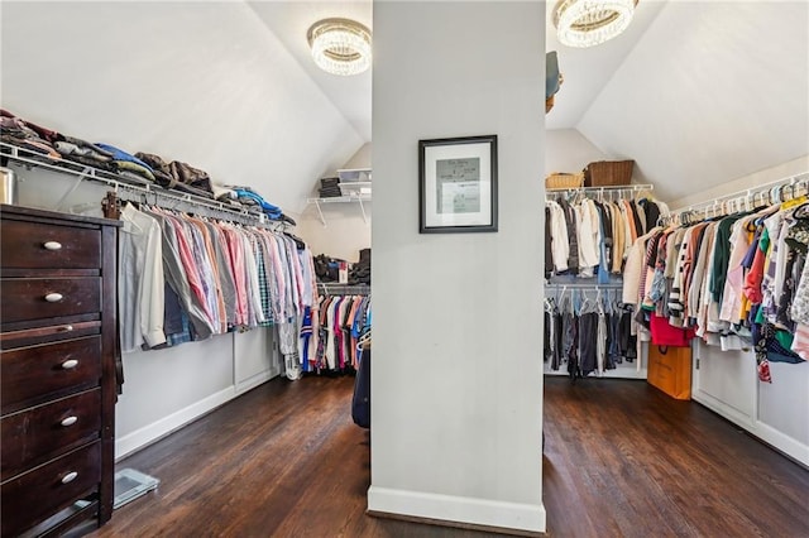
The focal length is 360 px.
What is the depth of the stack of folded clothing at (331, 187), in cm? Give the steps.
Endpoints: (317, 190), (341, 190)
Physical span ≈ 27.1 cm
Apparent span = 341 − 317 = 24 px
Depth = focal length × physical span ÷ apparent span = 360 × 27.1 ÷ 24 = 406.5 cm
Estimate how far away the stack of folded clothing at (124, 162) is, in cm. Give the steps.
Endpoints: (94, 146), (154, 175)
Physical span ≈ 36.1 cm
Apparent span = √((154 − 94)² + (175 − 146)²) = 67 px
Depth = focal length × physical span ÷ apparent span = 360 × 36.1 ÷ 67 = 194.0 cm
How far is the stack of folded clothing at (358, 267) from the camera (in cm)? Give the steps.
Endpoints: (361, 249), (360, 284)
Physical span ≈ 39.1 cm
Apparent span = √((361 − 360)² + (284 − 249)²) = 35 px
Depth = focal length × physical span ÷ apparent span = 360 × 39.1 ÷ 35 = 402.2 cm
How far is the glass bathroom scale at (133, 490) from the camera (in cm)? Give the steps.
Endpoints: (113, 504), (159, 480)
Physical span ≈ 25.8 cm
Apparent span = √((159 − 113)² + (504 − 480)²) = 52 px
Depth = focal length × physical span ÷ apparent span = 360 × 25.8 ÷ 52 = 178.6 cm
